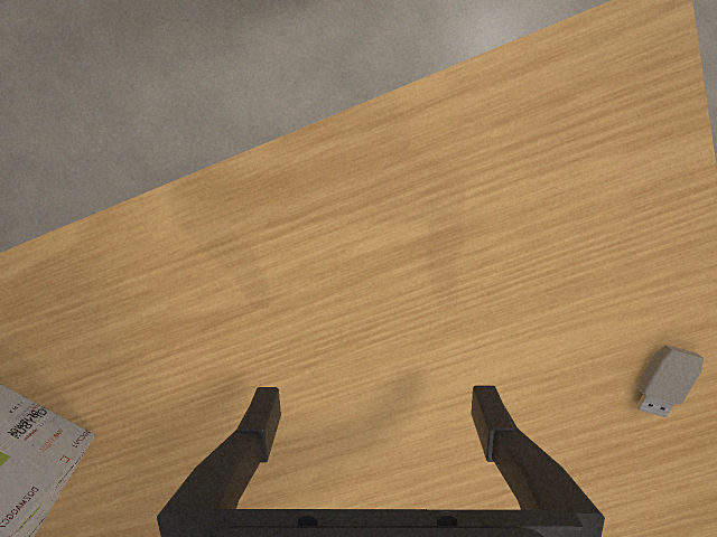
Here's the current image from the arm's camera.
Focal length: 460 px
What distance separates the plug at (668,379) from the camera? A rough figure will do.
21 centimetres

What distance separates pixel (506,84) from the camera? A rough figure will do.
18 centimetres

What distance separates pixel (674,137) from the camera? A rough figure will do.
18 centimetres

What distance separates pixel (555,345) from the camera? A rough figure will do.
21 centimetres

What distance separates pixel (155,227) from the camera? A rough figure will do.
20 centimetres

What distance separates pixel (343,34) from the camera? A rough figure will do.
72 centimetres

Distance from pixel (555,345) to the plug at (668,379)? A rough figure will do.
5 centimetres

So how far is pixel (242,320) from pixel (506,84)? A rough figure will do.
15 centimetres

